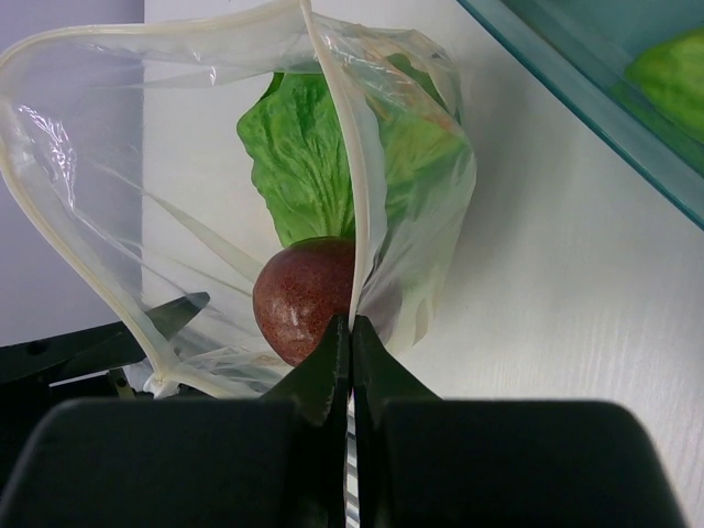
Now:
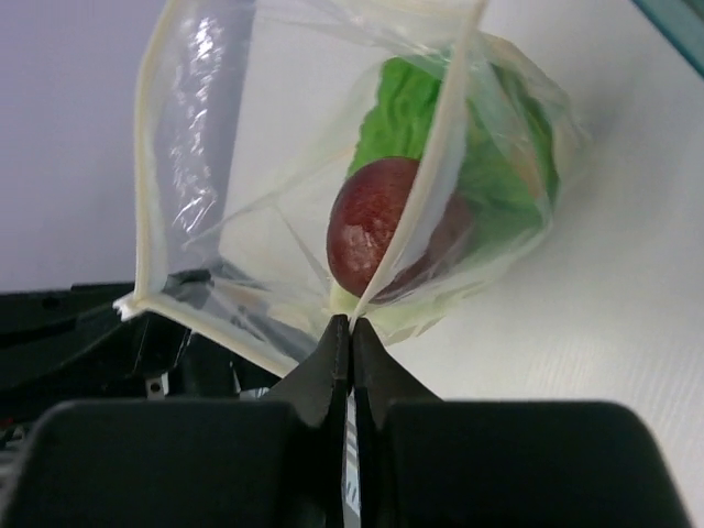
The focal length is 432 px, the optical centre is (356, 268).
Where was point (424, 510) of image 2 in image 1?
on the gripper
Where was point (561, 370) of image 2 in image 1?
[483, 371]
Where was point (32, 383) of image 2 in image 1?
moved
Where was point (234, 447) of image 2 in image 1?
on the gripper
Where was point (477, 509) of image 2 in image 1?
on the gripper
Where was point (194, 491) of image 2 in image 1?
on the gripper
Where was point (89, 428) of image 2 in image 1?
on the gripper
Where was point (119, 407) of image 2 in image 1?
on the gripper
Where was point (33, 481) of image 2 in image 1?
on the gripper
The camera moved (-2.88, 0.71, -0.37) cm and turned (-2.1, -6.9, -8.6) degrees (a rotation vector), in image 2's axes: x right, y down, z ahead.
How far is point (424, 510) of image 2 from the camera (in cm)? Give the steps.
Same point in image 1: it moves with the camera, so can't triangulate
Depth ≈ 3.0 cm
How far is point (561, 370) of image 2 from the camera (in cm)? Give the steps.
Same point in image 1: (483, 371)
Lens distortion: small
Corrected for the turn = (483, 371) rotated by (2.1, 6.9, 8.6) degrees = (524, 381)
Shift in x = 524 - 561 = -37 px
Pixels from centre = 524 - 356 = 168 px
Depth = (focal length × move right - pixels from centre × move ahead) / shift = (432 × (-2.88) - 168 × (-0.37)) / (-37) = (-1244.16 - (-62.16)) / (-37) = -1182 / (-37) = 31.9 cm
